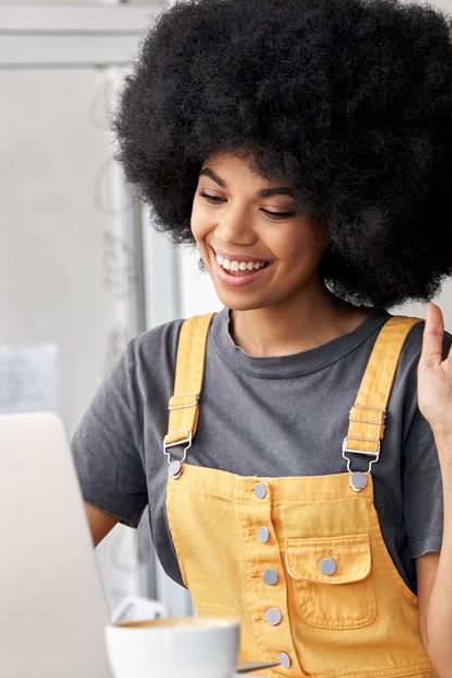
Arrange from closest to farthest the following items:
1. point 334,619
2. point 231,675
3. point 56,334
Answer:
point 231,675 → point 334,619 → point 56,334

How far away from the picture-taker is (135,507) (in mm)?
1717

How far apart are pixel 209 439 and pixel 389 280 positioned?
33 centimetres

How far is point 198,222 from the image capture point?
1.58 m

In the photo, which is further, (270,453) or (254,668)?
(270,453)

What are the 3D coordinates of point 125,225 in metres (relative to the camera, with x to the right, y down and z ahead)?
(-0.30, -0.34, 3.85)

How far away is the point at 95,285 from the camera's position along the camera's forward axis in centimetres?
382

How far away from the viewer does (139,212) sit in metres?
3.85

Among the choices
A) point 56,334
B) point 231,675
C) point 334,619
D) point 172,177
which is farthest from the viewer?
point 56,334

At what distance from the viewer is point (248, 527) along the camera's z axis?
4.87 ft

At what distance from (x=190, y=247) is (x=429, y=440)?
0.79m

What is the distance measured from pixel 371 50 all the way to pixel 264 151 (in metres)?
0.18

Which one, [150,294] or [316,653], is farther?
[150,294]

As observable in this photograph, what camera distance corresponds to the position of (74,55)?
12.3 ft

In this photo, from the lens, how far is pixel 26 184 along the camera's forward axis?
12.4ft

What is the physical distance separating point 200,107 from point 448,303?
0.80 metres

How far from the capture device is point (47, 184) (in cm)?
379

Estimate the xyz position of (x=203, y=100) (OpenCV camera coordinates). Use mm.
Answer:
(-29, -307, 1633)

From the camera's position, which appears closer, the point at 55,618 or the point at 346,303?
the point at 55,618

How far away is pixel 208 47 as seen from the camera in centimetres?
166

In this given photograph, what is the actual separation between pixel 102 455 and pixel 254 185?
407 millimetres

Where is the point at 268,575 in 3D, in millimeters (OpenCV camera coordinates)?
(48, 269, 1467)

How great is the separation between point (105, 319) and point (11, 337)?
0.94 feet
